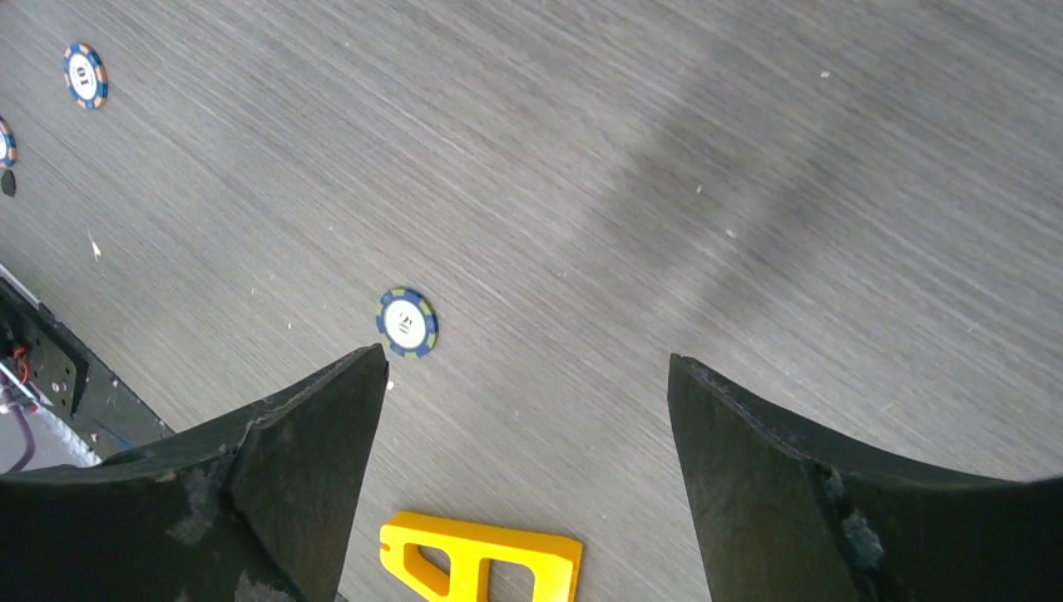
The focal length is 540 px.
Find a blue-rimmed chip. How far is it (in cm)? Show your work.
Position in the image: (83, 65)
Opposite edges: (85, 45), (85, 108)
Size in pixels = 108 - 45 = 63 px
Actual size ≈ 4.0 cm
Depth = focal length · actual size / size in pixels = 540 · 4.0 / 63 = 34.3 cm
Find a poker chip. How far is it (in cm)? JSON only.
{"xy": [408, 322], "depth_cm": 29.7}
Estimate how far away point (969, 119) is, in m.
0.177
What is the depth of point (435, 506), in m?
0.331
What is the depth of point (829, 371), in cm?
21.7
